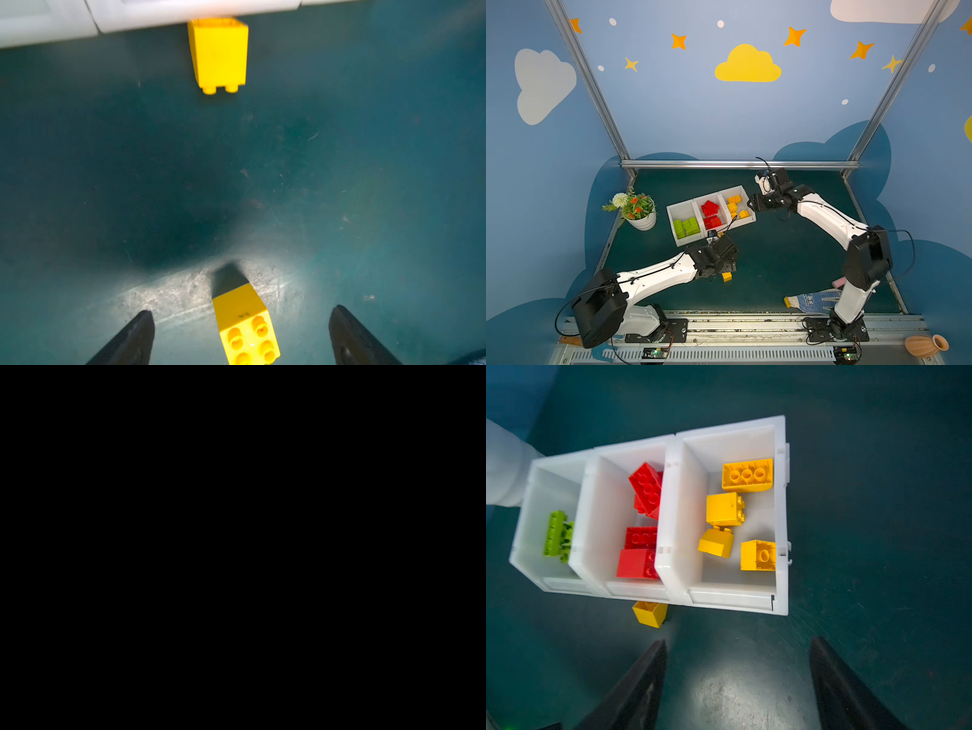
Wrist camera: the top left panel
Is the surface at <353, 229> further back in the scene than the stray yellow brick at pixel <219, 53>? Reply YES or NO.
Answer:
YES
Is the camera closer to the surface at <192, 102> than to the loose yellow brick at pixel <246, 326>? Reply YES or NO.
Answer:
NO
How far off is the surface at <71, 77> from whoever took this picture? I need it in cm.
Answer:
12.9 cm
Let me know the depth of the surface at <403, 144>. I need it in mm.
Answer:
201 mm
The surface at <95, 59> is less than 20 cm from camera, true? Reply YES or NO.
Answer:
YES
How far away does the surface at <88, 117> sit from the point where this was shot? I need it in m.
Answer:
0.131 m
